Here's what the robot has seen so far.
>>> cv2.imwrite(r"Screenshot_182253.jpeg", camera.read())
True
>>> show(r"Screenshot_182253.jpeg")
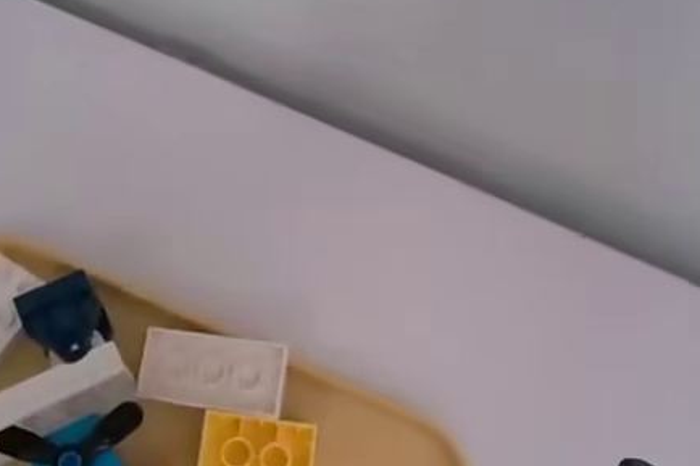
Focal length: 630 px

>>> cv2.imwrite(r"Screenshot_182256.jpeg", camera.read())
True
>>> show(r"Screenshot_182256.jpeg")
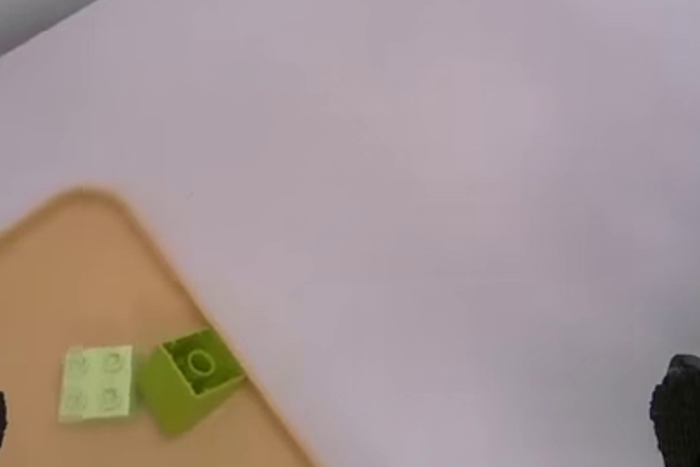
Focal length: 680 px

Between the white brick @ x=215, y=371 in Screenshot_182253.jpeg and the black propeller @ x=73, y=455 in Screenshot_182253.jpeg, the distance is 7 centimeters.
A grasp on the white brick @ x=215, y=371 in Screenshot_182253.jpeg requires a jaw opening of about 3 centimeters.
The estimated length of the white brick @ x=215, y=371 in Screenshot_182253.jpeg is 6 centimeters.
